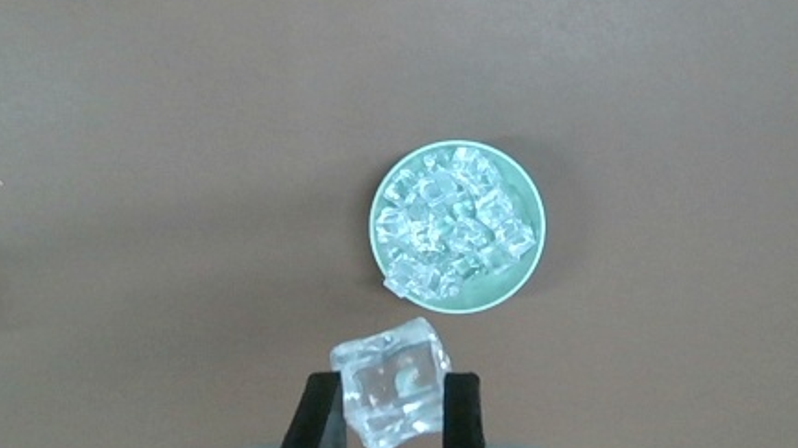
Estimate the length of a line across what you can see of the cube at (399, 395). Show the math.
Physical size ≈ 2.6 cm
Opposite edges: (379, 334), (413, 437)
Size in the image = sqrt((413 - 379)^2 + (437 - 334)^2) = 108 px
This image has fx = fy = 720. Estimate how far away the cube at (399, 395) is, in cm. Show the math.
Depth = focal length * physical size / size in the image = 720 * 2.6 / 108 = 17.3 cm
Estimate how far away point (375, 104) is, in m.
0.59
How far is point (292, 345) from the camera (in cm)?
61.2
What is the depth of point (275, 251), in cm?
60.5
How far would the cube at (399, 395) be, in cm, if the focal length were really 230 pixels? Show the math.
Depth = focal length * physical size / size in the image = 230 * 2.6 / 108 = 5.5 cm
